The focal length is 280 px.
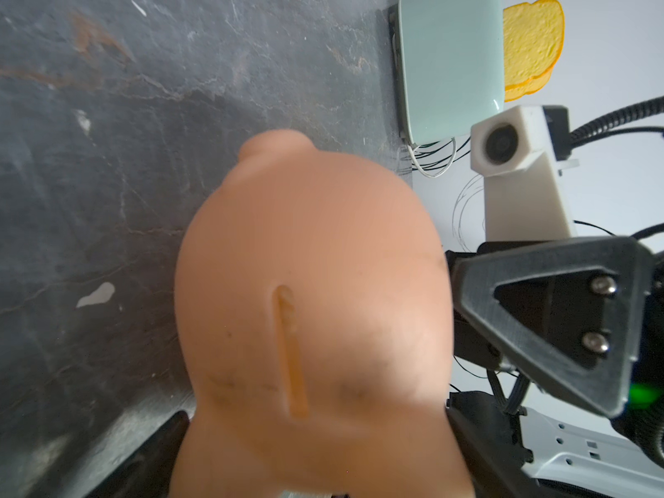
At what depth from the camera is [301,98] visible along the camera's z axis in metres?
0.22

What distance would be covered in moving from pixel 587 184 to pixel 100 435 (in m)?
0.78

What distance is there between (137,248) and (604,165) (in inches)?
30.43

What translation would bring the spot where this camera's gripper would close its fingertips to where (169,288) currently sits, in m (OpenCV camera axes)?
(-0.062, -0.036, 0.018)

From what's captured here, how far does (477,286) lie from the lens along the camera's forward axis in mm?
100

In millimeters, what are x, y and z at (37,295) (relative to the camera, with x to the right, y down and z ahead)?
(-86, 13, 75)

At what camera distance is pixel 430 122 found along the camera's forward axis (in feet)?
1.68

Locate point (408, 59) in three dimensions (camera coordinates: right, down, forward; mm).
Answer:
(129, -303, 489)

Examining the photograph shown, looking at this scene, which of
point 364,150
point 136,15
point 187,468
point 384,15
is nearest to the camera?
point 187,468

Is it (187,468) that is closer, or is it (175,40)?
(187,468)

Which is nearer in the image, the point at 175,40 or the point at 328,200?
the point at 328,200

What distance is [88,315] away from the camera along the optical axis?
3.39 inches

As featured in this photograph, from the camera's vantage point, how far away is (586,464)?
0.32 meters

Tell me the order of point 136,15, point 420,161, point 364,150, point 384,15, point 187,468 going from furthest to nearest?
point 420,161, point 384,15, point 364,150, point 136,15, point 187,468

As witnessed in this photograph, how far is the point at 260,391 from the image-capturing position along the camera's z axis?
0.07 metres

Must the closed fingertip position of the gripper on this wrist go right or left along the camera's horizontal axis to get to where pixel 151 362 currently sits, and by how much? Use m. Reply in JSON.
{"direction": "left", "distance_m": 0.065}

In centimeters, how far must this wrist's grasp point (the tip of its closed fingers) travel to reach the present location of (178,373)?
6.3

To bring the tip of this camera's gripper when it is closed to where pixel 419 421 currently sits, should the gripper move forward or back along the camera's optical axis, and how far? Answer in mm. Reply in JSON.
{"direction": "back", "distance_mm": 24}

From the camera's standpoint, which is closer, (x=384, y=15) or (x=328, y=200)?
(x=328, y=200)

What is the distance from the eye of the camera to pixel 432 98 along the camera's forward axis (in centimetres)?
49.2

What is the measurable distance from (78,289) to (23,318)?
14 mm

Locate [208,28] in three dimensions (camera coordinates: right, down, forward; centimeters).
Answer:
(-6.2, -10.3, 13.6)

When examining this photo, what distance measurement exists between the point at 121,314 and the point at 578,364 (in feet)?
0.57

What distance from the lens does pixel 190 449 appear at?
67mm

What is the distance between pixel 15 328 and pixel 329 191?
93 mm

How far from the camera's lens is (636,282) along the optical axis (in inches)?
4.37
